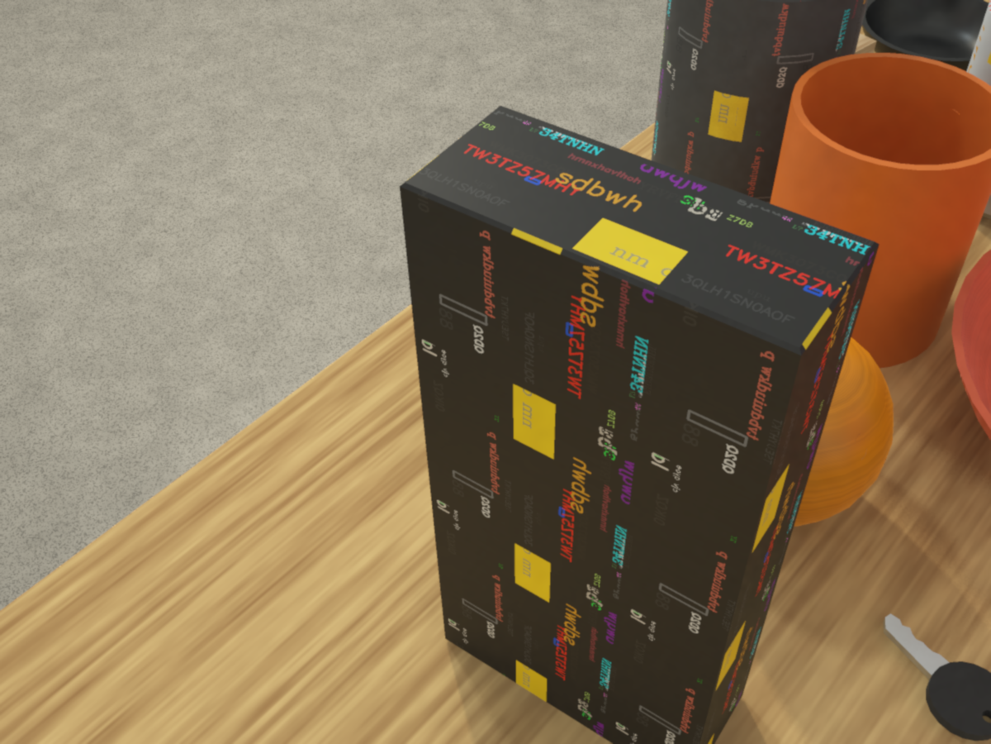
Along the camera's viewing axis, the key seen at <948, 685> is 12.8 inches out.
The image puts the box seen at <617, 415> at a depth of 8.7 inches.
For the bowl seen at <926, 28> versus the mug seen at <888, 194>, the deeper object is the bowl.
The z-distance from the camera to pixel <742, 343> is 7.4 inches.
Measured from the camera, the closer of pixel <651, 348> and pixel <866, 508> is pixel <651, 348>.
The camera sees pixel <317, 667> at a depth of 13.3 inches.
The distance between the lens and pixel <450, 464> is 10.7 inches.
The range from the camera to pixel <613, 332> is 8.1 inches.
